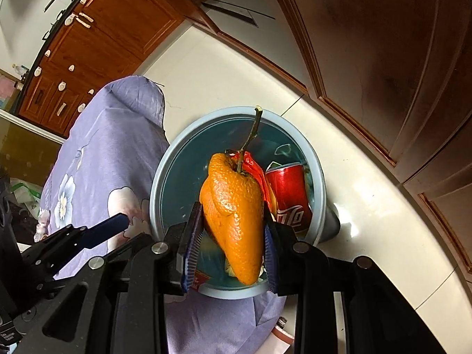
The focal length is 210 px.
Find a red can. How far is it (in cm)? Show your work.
Location: (286, 179)
Opposite edges: (283, 165), (297, 232)
Span in the image = √((297 - 283)² + (232 - 165)²) = 68 px
Real span ≈ 9.2 cm
Distance = focal length × real span / span in the image = 210 × 9.2 / 68 = 28.4 cm
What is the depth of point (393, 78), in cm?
20.7
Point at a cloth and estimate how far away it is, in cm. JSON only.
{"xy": [105, 167], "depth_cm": 29.5}
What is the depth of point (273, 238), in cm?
8.3
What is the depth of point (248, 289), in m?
0.189
